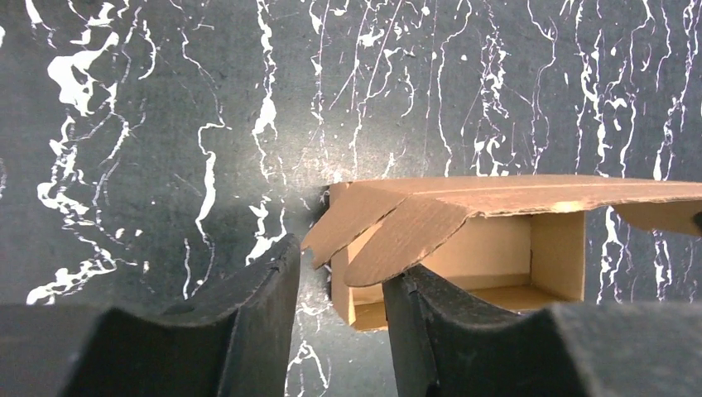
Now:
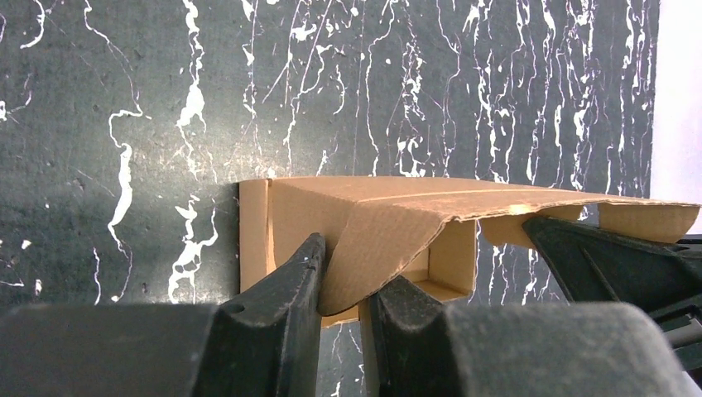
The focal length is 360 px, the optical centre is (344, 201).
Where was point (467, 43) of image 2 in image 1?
[566, 27]
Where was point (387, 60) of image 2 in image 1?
[463, 57]
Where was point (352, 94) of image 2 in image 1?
[422, 95]
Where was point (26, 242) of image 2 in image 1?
[139, 231]
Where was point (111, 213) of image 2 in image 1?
[198, 210]
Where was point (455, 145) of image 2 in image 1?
[548, 143]
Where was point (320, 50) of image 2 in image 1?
[388, 53]
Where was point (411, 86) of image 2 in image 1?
[491, 82]
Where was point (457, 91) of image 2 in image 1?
[551, 83]
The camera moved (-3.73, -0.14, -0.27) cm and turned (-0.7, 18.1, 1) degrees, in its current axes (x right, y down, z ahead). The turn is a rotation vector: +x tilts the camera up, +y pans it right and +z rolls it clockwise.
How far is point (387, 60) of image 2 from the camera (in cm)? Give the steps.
Same point in image 1: (463, 57)
Lens distortion: small
With the camera's turn undone = (463, 57) rotated by (0.7, -18.1, -1) degrees = (343, 58)
Shift in x = 343 - 387 = -44 px
Pixels from centre = 343 - 344 = -1 px
Depth = (focal length * move right - pixels from centre * move ahead) / shift = (360 * (-3.73) - (-1) * (-0.27)) / (-44) = (-1342.8 - 0.27) / (-44) = -1343.07 / (-44) = 30.5 cm
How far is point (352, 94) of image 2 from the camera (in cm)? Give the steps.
Same point in image 1: (422, 95)
Lens distortion: small
With the camera's turn undone = (422, 95) rotated by (0.7, -18.1, -1) degrees = (305, 92)
Shift in x = 305 - 352 = -47 px
Pixels from centre = 305 - 344 = -39 px
Depth = (focal length * move right - pixels from centre * move ahead) / shift = (360 * (-3.73) - (-39) * (-0.27)) / (-47) = (-1342.8 - 10.53) / (-47) = -1353.33 / (-47) = 28.8 cm
